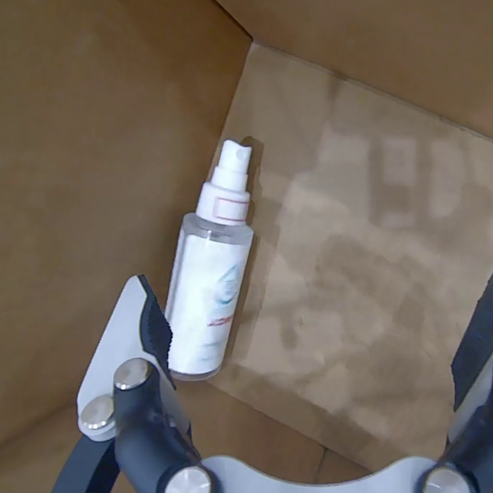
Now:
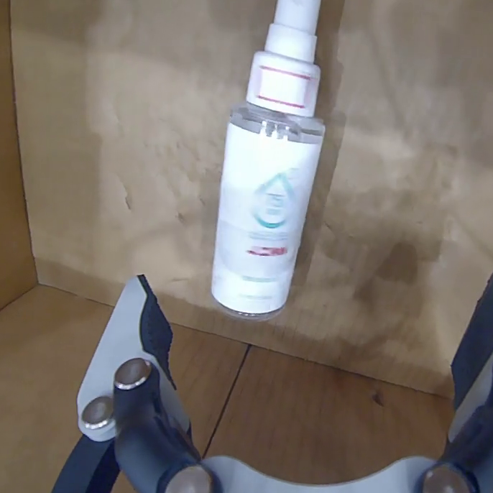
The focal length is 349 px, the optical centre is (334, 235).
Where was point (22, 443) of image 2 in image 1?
hidden
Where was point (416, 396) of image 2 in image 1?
out of view
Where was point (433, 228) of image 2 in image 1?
out of view
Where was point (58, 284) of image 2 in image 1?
hidden
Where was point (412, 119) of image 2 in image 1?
out of view
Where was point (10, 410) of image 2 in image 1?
hidden
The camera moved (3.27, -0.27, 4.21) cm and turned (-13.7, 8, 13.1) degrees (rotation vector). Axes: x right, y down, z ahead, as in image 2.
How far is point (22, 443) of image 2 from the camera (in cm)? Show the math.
Same point in image 1: hidden, so can't triangulate
Depth by eye ≈ 13.7 cm
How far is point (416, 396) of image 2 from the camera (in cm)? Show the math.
Same point in image 1: out of view, so can't triangulate
Depth by eye ≈ 22.8 cm
